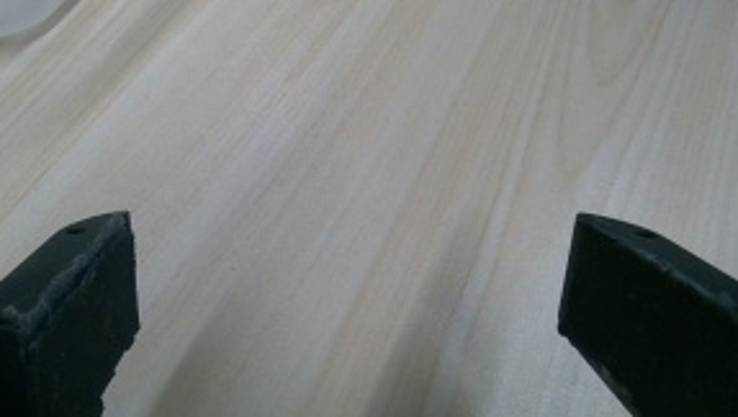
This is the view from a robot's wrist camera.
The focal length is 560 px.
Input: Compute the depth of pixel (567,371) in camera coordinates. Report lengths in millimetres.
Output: 132 mm
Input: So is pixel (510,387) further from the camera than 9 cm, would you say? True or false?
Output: True
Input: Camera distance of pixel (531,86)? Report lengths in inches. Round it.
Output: 7 in
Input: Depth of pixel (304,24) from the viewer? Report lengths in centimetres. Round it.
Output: 17 cm
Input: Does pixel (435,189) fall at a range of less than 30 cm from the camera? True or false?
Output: True
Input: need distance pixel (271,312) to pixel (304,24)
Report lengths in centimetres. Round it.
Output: 9 cm
